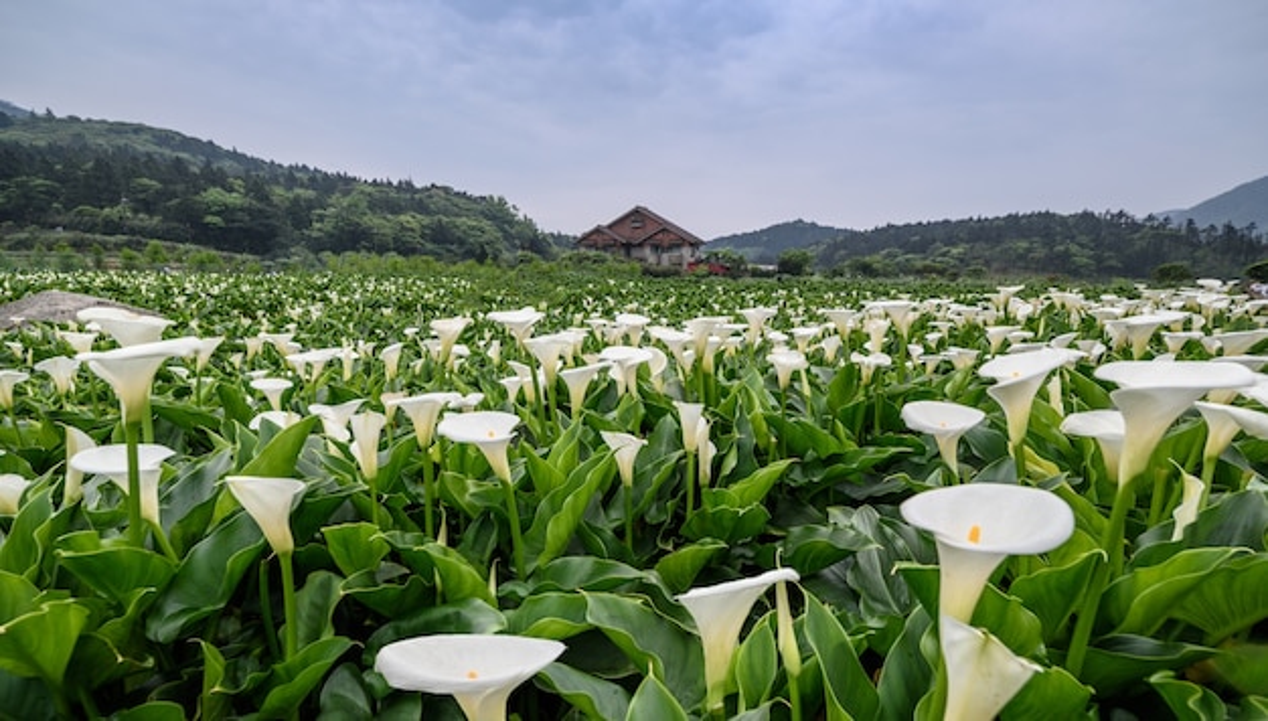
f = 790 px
d(the green leaf at (x=1159, y=590), the white flower at (x=985, y=533))	15.2 cm.
